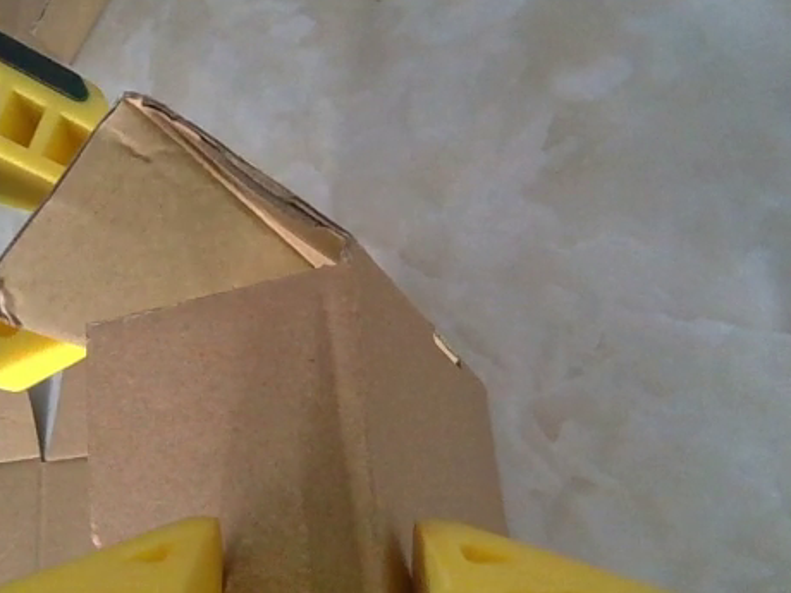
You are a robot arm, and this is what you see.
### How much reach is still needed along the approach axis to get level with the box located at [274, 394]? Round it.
1cm

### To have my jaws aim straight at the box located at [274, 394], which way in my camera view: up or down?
Up

